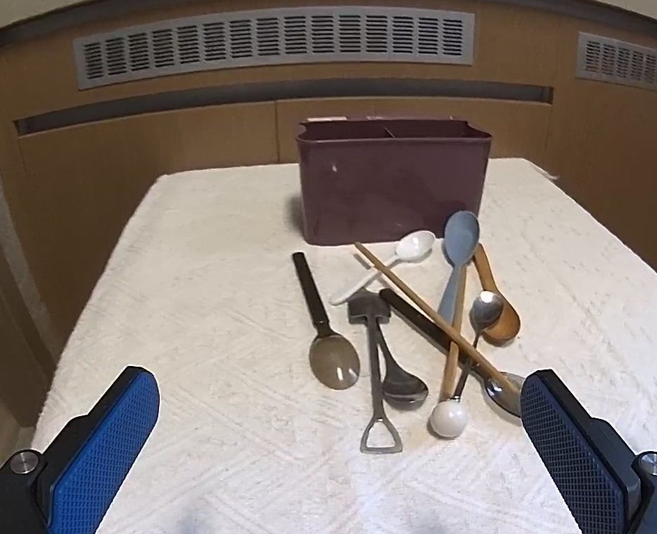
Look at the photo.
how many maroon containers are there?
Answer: just one
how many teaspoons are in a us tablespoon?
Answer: three teaspoons
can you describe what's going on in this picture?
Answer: a bunch of spoons and other utensils are lying on a surface covered with a white textured cloth, with a dark maroon container behind them. two blue and black gripper fingers reach in from the bottom corners. in the background there's wood paneling with metal vents.
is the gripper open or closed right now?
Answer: the gripper is open, with its two fingers spread wide apart.
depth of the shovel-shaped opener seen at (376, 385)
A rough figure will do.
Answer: About 268 millimetres from the camera.
